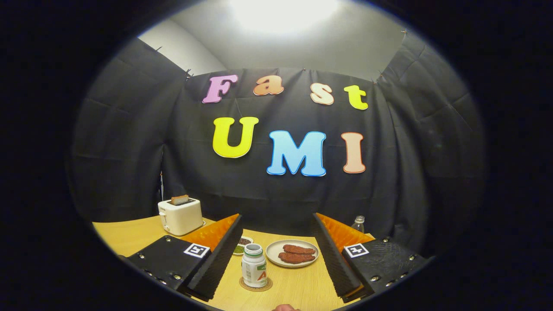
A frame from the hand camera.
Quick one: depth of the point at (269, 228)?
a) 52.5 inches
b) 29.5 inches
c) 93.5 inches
b) 29.5 inches
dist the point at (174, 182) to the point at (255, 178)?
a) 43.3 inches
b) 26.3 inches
b) 26.3 inches
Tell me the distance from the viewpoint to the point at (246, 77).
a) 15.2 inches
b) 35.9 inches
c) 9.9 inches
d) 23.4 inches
b) 35.9 inches
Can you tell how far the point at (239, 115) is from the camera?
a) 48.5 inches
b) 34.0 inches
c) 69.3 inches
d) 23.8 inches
b) 34.0 inches
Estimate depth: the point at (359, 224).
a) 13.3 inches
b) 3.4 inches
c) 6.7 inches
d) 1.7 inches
a) 13.3 inches
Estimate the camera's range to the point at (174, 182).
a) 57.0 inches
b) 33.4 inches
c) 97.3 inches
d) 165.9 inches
b) 33.4 inches
